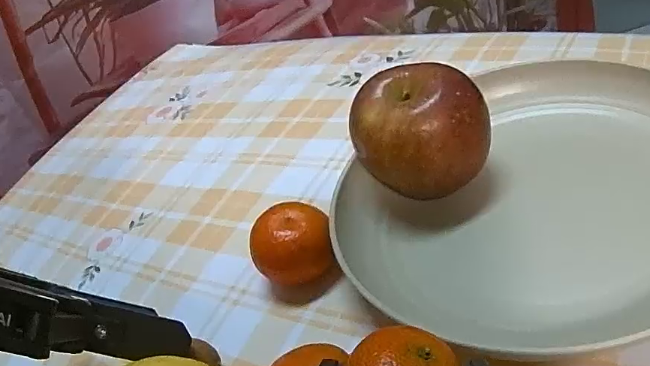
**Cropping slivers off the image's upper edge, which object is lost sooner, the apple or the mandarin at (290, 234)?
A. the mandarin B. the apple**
B.

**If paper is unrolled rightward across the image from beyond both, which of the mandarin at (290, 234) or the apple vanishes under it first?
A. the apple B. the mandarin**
B.

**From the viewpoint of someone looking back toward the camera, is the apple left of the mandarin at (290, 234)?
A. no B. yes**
B.

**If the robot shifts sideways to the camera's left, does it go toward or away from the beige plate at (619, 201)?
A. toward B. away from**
B.

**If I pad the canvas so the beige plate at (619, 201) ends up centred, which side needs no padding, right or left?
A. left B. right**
A.

